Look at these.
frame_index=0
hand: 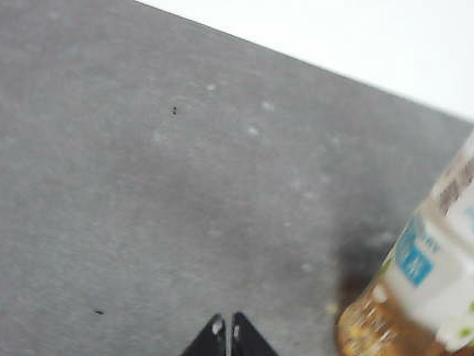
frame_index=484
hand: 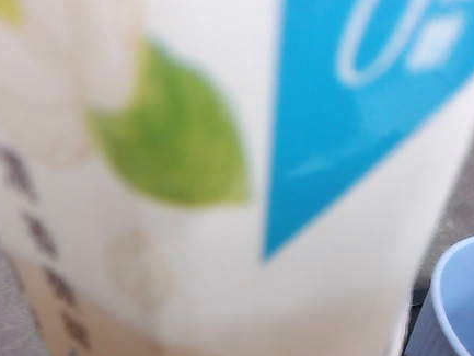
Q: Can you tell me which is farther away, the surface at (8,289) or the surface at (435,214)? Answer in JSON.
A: {"value": "surface at (8,289)"}
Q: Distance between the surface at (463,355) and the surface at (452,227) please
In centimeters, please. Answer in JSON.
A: {"value_cm": 22.2}
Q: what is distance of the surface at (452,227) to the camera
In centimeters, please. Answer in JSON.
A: {"value_cm": 36.4}
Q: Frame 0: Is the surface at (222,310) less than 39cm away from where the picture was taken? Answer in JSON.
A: {"value": true}
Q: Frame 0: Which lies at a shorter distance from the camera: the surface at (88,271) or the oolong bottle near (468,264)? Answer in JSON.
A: {"value": "oolong bottle near (468,264)"}
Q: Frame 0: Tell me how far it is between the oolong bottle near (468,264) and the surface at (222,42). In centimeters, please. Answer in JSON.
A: {"value_cm": 49.4}
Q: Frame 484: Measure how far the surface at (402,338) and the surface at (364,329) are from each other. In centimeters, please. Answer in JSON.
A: {"value_cm": 2.2}
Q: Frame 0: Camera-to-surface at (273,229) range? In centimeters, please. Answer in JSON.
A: {"value_cm": 35.2}
